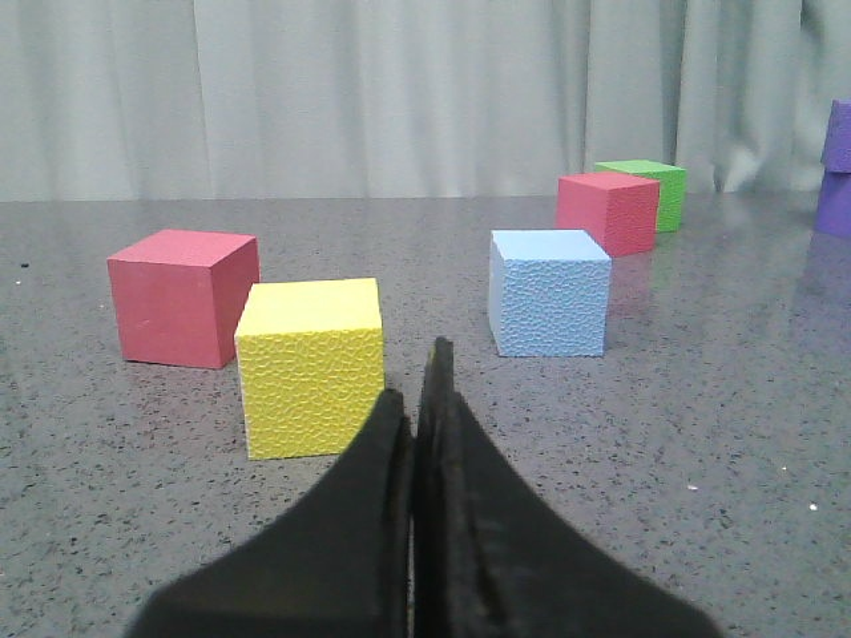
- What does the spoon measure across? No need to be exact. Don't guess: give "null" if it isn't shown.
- null
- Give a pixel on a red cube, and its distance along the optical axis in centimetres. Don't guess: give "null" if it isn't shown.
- (181, 294), 35 cm
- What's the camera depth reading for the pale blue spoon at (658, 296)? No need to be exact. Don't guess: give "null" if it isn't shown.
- null
